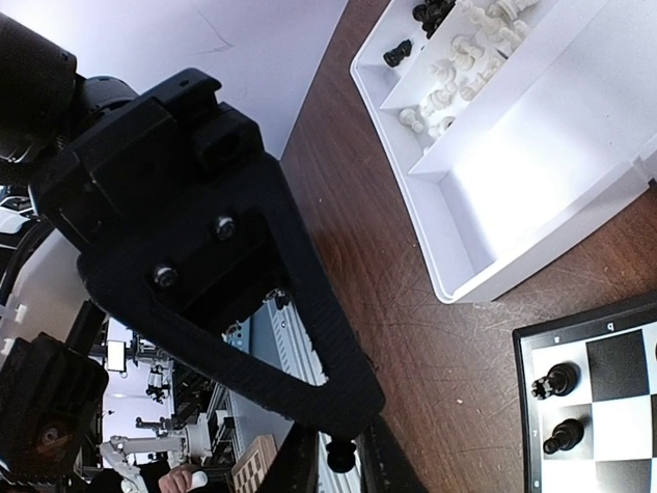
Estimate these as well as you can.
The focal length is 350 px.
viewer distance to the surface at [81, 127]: 12.4 cm
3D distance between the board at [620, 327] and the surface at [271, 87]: 60.4 cm
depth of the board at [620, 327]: 12.3 cm
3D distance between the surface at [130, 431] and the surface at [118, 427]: 14.0 cm
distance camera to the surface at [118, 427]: 283.0 cm
